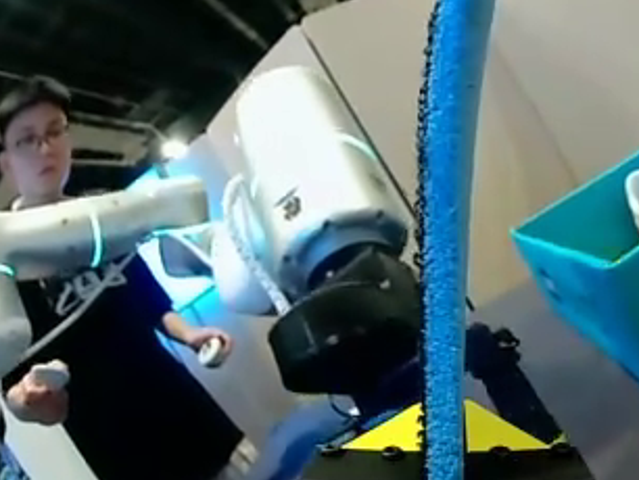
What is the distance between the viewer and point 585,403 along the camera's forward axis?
352mm

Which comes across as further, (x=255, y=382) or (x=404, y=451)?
(x=255, y=382)

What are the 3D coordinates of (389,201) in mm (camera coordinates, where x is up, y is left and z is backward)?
(25, -46, -287)

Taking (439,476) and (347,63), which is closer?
(439,476)

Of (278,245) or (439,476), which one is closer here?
(439,476)

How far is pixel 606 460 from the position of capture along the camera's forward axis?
0.866ft

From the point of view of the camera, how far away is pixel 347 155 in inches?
11.69

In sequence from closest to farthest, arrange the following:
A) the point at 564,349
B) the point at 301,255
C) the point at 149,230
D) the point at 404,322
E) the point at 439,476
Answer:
the point at 439,476 → the point at 404,322 → the point at 301,255 → the point at 564,349 → the point at 149,230

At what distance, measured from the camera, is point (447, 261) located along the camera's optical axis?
6.8cm

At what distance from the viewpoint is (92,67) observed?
4835 millimetres

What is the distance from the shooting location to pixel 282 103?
335mm

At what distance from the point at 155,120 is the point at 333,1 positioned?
306.7cm

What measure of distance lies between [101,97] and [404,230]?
637.1 centimetres

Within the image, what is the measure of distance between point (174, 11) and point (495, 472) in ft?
18.689

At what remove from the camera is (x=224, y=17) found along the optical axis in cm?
513.4

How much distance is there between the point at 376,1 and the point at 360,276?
5.771 feet

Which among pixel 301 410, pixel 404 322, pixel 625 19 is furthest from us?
pixel 625 19

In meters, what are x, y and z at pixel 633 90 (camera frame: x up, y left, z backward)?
(0.650, -1.265, -1.412)

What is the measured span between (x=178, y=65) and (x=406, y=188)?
510.4 cm

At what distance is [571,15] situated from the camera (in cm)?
146.5

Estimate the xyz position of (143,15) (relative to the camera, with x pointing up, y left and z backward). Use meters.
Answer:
(2.570, 2.292, -4.494)

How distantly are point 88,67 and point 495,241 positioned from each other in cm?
537.0

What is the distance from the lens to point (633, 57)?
4.504 feet
